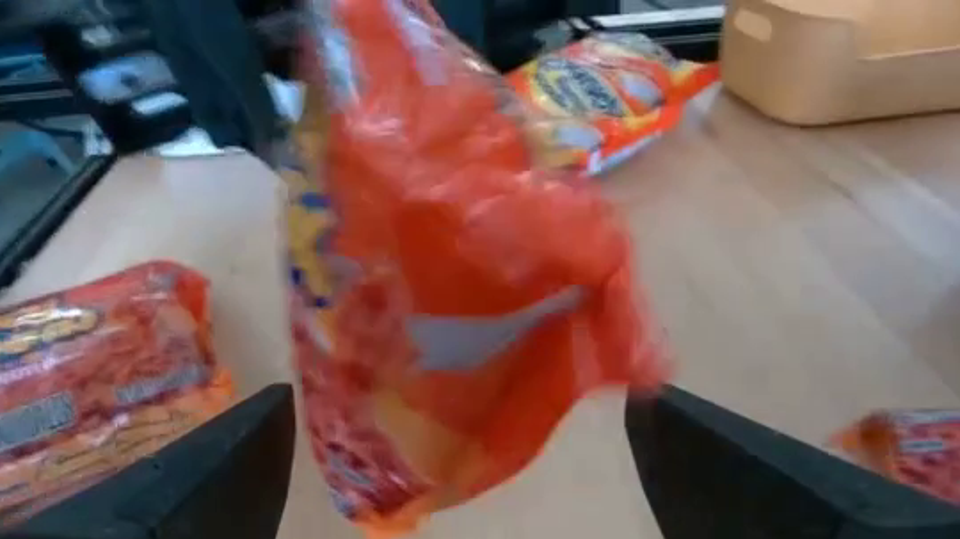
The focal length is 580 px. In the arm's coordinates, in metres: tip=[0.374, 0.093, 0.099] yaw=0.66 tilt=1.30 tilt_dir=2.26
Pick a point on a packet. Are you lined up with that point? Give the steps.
Packet: pixel (438, 267)
Spot straight below the gripper: (454, 419)
Offset right in the picture ≈ 0.000 m
Offset up in the picture ≈ 0.001 m
Picture right, in the arm's axes = (cos(yaw), sin(yaw)) = (cos(0.66), sin(0.66)) = (0.790, 0.613)
Picture up, in the arm's axes = (-sin(yaw), cos(yaw)) = (-0.613, 0.790)
Move = offset right × picture right + offset up × picture up = 0.000 × (0.790, 0.613) + 0.001 × (-0.613, 0.790) = (-0.001, 0.001) m
New position = tip + move = (0.374, 0.093) + (-0.001, 0.001) = (0.373, 0.094) m
Distance to move = √((-0.001)² + 0.001²) = 0.001 m
Lined up (within 0.02 m)? 0.001 < 0.02, so yes
